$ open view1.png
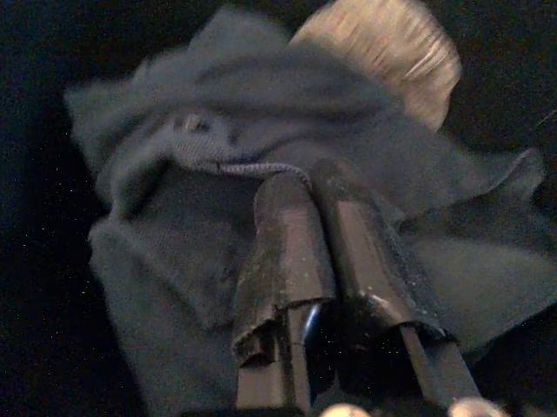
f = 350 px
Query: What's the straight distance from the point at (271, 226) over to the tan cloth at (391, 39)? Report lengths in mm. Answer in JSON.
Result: {"value_mm": 157}
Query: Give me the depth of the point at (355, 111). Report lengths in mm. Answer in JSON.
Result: {"value_mm": 148}
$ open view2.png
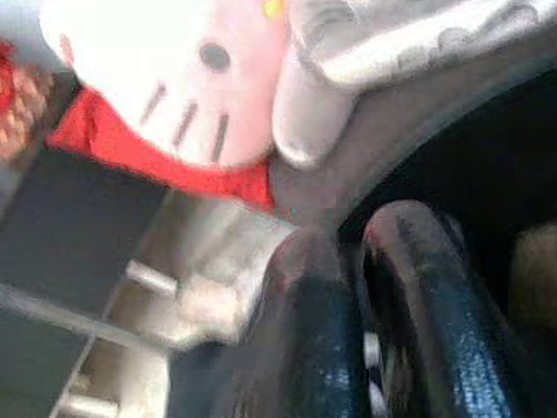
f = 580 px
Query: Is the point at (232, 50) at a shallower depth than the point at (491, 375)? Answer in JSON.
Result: {"value": false}
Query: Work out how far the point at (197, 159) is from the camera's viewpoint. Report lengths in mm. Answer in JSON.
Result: {"value_mm": 757}
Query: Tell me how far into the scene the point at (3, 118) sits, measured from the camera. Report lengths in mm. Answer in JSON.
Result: {"value_mm": 1328}
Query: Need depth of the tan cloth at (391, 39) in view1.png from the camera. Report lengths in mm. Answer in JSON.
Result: {"value_mm": 180}
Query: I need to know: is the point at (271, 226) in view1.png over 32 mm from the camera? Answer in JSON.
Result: {"value": true}
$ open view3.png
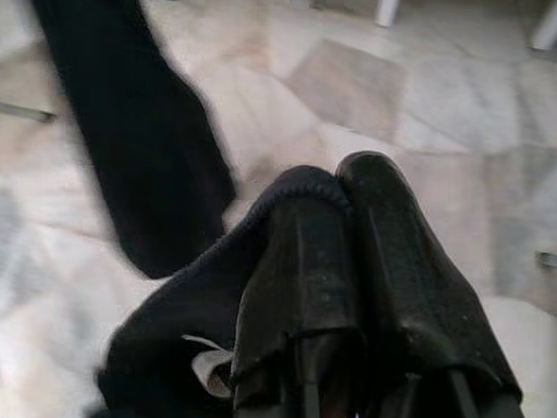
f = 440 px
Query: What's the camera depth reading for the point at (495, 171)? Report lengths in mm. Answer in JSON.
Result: {"value_mm": 935}
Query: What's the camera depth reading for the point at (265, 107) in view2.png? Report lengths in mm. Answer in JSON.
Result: {"value_mm": 724}
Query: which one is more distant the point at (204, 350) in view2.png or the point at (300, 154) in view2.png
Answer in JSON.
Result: {"value": "point at (300, 154) in view2.png"}
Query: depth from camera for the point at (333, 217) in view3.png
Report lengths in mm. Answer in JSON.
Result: {"value_mm": 71}
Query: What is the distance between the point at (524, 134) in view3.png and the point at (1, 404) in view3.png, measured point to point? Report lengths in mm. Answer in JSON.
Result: {"value_mm": 1142}
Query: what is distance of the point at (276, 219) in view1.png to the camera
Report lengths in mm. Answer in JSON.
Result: {"value_mm": 66}
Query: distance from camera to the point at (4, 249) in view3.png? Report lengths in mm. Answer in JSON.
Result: {"value_mm": 823}
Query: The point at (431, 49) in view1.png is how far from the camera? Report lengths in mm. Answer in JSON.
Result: {"value_mm": 179}
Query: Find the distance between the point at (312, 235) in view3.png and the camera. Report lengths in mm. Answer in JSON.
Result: {"value_mm": 66}
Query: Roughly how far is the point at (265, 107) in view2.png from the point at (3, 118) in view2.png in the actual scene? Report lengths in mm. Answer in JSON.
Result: {"value_mm": 840}
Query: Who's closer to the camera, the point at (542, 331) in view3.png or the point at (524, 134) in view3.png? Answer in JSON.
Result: {"value": "point at (542, 331) in view3.png"}
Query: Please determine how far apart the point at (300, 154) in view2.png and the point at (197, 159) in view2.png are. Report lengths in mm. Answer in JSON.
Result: {"value_mm": 144}
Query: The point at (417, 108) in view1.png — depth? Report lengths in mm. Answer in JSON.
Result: {"value_mm": 187}
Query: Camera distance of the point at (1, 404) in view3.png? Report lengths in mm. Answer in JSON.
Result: {"value_mm": 687}
